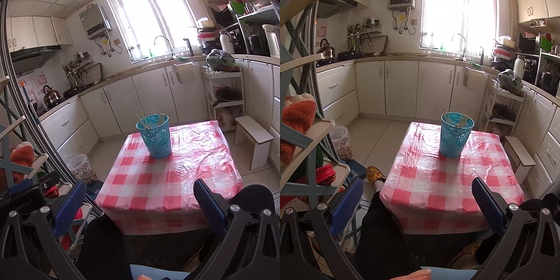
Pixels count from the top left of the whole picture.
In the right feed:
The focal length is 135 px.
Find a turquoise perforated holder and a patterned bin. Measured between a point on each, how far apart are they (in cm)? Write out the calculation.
Turquoise perforated holder: at (454, 135), depth: about 48.5 cm
Patterned bin: at (342, 142), depth: about 93.3 cm
Gap in the image plane: about 71.4 cm
Depth gap = 93.3 - 48.5 = 44.8 cm
Total distance = sqrt(gap in the image plane^2 + depth gap^2) = sqrt(71.4^2 + 44.8^2) = 84.3 cm
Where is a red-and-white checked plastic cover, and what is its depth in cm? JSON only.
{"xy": [439, 184], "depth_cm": 44.6}
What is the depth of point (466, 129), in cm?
46.6
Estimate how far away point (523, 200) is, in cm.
34.0
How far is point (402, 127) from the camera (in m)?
1.540
